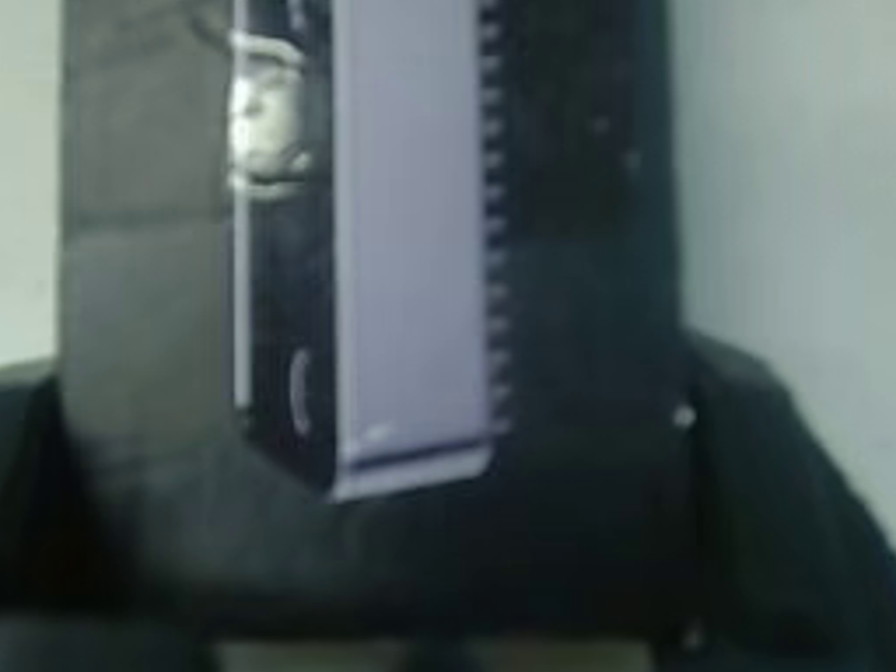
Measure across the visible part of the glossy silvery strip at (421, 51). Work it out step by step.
True size ≈ 1.3 cm
Opposite edges: (333, 52), (476, 51)
Size in the image = sqrt((476 - 333)^2 + (52 - 51)^2) = 143 px
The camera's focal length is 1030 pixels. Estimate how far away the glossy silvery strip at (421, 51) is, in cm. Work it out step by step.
Distance from the camera = focal length * true size / size in the image = 1030 * 1.3 / 143 = 9.4 cm
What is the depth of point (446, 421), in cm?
9.1
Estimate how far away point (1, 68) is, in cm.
13.8
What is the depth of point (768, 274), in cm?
12.1
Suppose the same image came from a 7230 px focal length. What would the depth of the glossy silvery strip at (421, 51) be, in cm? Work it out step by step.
Distance from the camera = focal length * true size / size in the image = 7230 * 1.3 / 143 = 65.7 cm
